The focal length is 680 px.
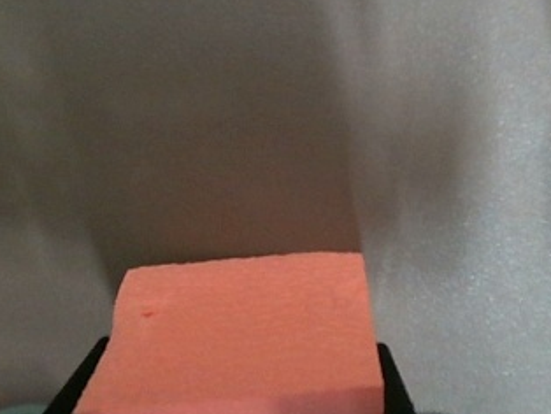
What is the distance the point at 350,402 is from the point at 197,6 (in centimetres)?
9.2

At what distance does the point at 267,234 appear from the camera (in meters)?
0.174

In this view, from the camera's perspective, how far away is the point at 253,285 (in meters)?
0.164

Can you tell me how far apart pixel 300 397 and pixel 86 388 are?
4.1cm

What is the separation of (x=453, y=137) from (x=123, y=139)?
80 mm

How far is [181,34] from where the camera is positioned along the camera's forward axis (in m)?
0.157

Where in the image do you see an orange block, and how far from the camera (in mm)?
(239, 388), 128 mm

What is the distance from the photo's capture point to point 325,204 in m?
0.169

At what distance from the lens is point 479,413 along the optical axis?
18.6cm

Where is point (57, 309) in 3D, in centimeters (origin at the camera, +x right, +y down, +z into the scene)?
(-6.0, 2.8, 19.2)

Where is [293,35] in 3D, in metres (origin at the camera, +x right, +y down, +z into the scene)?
(0.004, -0.039, 0.154)

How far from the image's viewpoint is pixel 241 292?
0.530ft

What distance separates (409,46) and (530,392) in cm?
9.7

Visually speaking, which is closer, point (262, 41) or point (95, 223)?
point (262, 41)

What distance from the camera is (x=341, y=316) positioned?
148mm

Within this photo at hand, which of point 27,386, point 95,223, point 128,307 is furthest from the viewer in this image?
point 27,386

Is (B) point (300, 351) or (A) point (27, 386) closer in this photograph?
(B) point (300, 351)

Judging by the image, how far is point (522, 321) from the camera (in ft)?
0.572
